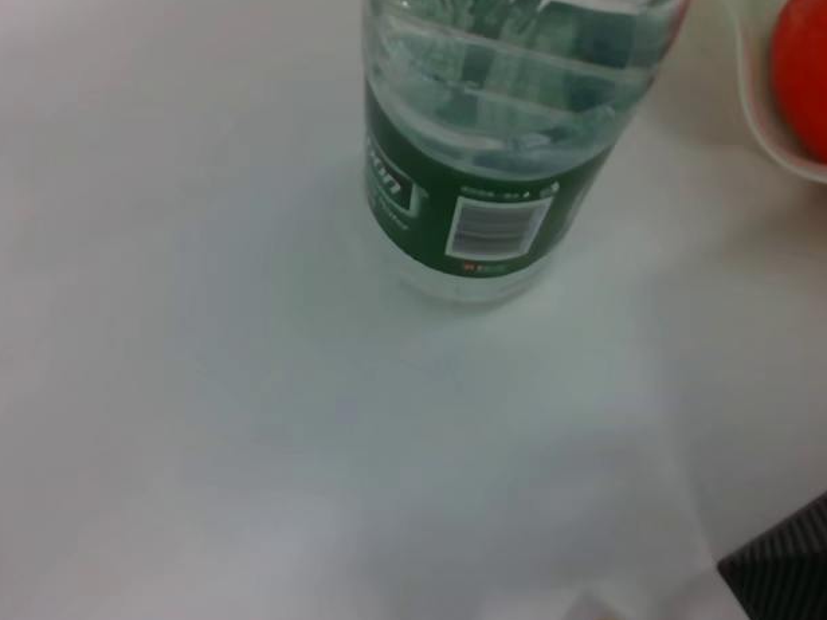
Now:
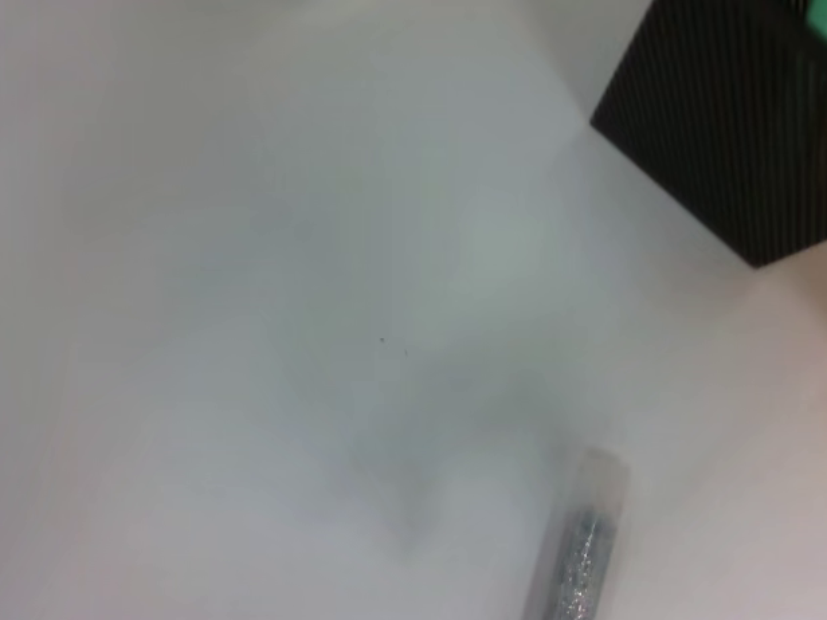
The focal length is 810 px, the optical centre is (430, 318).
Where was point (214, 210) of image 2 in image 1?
[266, 504]
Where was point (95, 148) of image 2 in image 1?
[160, 388]
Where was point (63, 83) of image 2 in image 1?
[154, 306]
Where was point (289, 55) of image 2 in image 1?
[409, 356]
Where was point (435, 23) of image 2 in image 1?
[576, 374]
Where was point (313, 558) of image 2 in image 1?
out of view
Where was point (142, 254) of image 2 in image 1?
[164, 532]
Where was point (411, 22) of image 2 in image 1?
[550, 364]
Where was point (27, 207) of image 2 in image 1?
[55, 431]
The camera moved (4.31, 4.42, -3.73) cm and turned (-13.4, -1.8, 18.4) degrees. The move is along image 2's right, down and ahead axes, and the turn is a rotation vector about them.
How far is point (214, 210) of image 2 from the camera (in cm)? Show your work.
In image 1: (266, 504)
Lens distortion: small
Without the rotation = (266, 504) rotated by (13.4, 1.8, -18.4) degrees = (332, 350)
Shift in y = 350 − 210 = 140 px
Pixels from centre = 350 − 318 = 32 px
Depth = (focal length × move down − pixels from centre × move ahead) ÷ shift = (810 × 4.42 − 32 × (-3.73)) ÷ 140 = (3580.2 − (-119.36)) ÷ 140 = 3699.56 ÷ 140 = 26.4 cm
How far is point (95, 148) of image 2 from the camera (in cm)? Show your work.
In image 1: (160, 388)
Lens distortion: small
Without the rotation = (160, 388) rotated by (13.4, 1.8, -18.4) degrees = (194, 278)
Shift in y = 278 − 148 = 130 px
Pixels from centre = 278 − 318 = -40 px
Depth = (focal length × move down − pixels from centre × move ahead) ÷ shift = (810 × 4.42 − (-40) × (-3.73)) ÷ 130 = (3580.2 − 149.2) ÷ 130 = 3431 ÷ 130 = 26.4 cm
